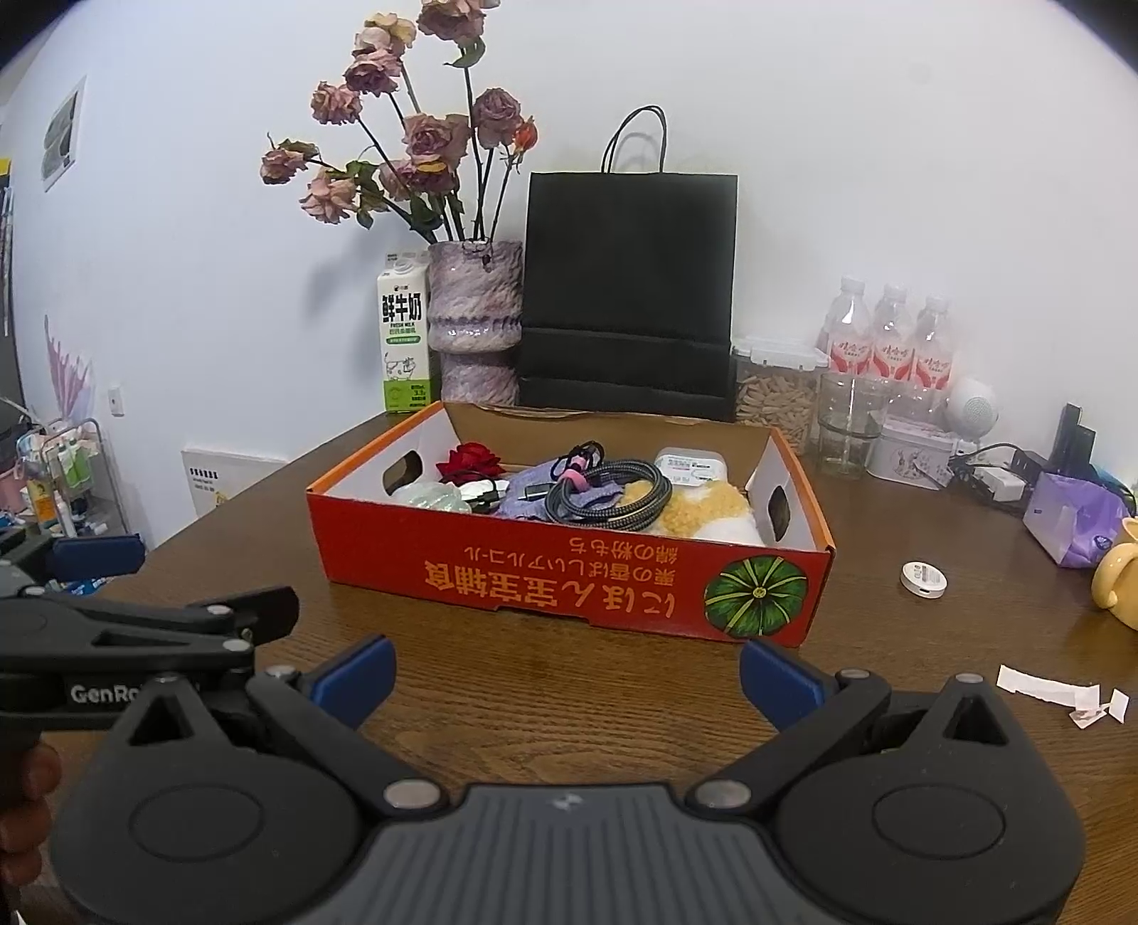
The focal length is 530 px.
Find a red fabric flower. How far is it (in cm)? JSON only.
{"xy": [468, 464], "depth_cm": 46.7}
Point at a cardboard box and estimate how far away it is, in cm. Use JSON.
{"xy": [641, 583], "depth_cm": 29.2}
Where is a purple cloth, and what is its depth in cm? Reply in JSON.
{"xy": [582, 499], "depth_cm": 37.6}
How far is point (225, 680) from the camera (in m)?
0.10
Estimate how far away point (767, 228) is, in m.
0.58
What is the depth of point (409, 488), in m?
0.37
